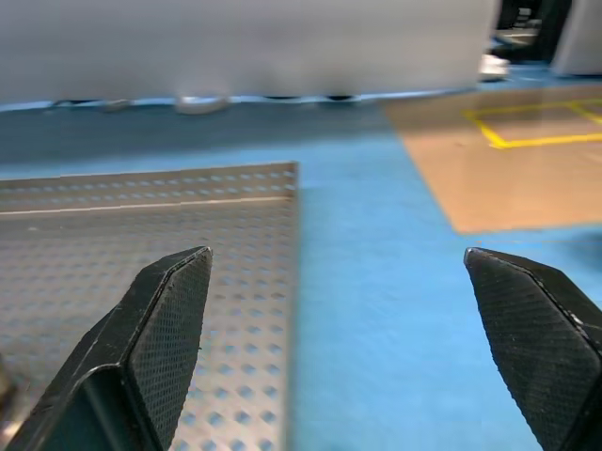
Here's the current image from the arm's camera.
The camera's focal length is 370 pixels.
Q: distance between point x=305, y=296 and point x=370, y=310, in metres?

0.046 metres

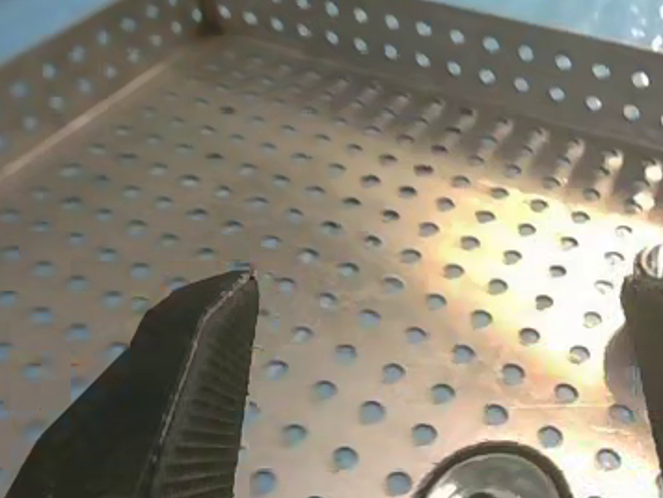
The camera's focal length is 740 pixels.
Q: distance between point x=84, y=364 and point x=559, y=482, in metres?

0.130 metres

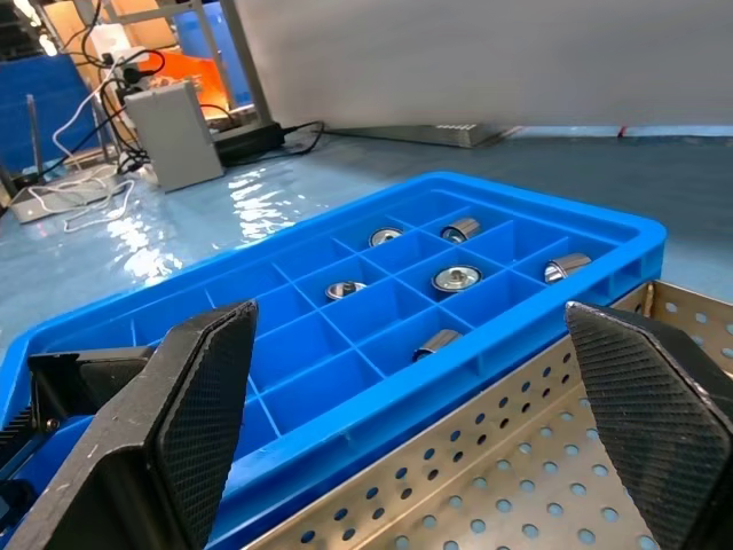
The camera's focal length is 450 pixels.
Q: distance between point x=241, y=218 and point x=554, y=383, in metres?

0.495 metres

